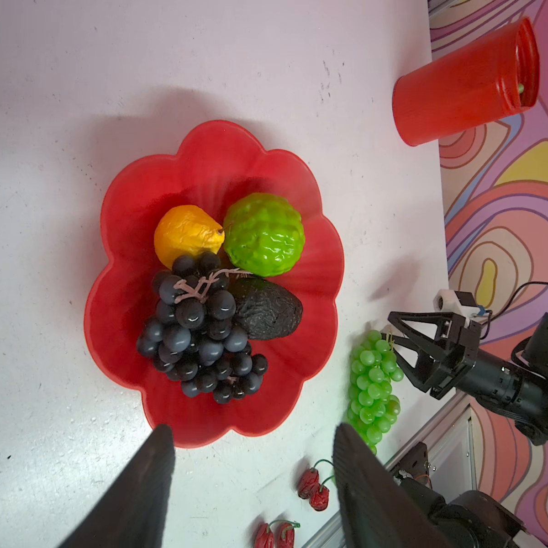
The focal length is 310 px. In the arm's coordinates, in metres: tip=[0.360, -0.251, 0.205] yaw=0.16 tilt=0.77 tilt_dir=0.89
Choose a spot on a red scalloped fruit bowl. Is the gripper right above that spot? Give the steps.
Red scalloped fruit bowl: pixel (221, 166)
Spot straight below the gripper: (123, 349)
Error right in the picture ≈ 0.084 m
Error up in the picture ≈ 0.140 m
Picture right, in the arm's axes = (cos(yaw), sin(yaw)) = (cos(0.16), sin(0.16)) = (0.987, 0.159)
Picture up, in the arm's axes = (-sin(yaw), cos(yaw)) = (-0.159, 0.987)
Move = error right * picture right + error up * picture up = 0.084 * (0.987, 0.159) + 0.140 * (-0.159, 0.987) = (0.061, 0.152) m
Goal = tip + move = (0.360, -0.251) + (0.061, 0.152) = (0.421, -0.099) m
Distance to move = sqrt(0.061^2 + 0.152^2) = 0.164 m
Lined up (within 0.02 m)? 0.164 >= 0.02, so no
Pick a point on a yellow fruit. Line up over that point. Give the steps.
Yellow fruit: pixel (188, 233)
Spot straight below the gripper: (123, 349)
Error right in the picture ≈ 0.042 m
Error up in the picture ≈ 0.079 m
Picture right, in the arm's axes = (cos(yaw), sin(yaw)) = (cos(0.16), sin(0.16)) = (0.987, 0.159)
Picture up, in the arm's axes = (-sin(yaw), cos(yaw)) = (-0.159, 0.987)
Move = error right * picture right + error up * picture up = 0.042 * (0.987, 0.159) + 0.079 * (-0.159, 0.987) = (0.029, 0.085) m
Goal = tip + move = (0.360, -0.251) + (0.029, 0.085) = (0.389, -0.166) m
Distance to move = sqrt(0.029^2 + 0.085^2) = 0.090 m
Lined up before moving (within 0.02 m)? 0.090 >= 0.02, so no
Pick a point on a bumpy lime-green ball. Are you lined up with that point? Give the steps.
Bumpy lime-green ball: pixel (264, 242)
Spot straight below the gripper: (123, 349)
Error right in the picture ≈ 0.105 m
Error up in the picture ≈ 0.075 m
Picture right, in the arm's axes = (cos(yaw), sin(yaw)) = (cos(0.16), sin(0.16)) = (0.987, 0.159)
Picture up, in the arm's axes = (-sin(yaw), cos(yaw)) = (-0.159, 0.987)
Move = error right * picture right + error up * picture up = 0.105 * (0.987, 0.159) + 0.075 * (-0.159, 0.987) = (0.092, 0.091) m
Goal = tip + move = (0.360, -0.251) + (0.092, 0.091) = (0.452, -0.160) m
Distance to move = sqrt(0.092^2 + 0.091^2) = 0.129 m
Lined up (within 0.02 m)? 0.129 >= 0.02, so no
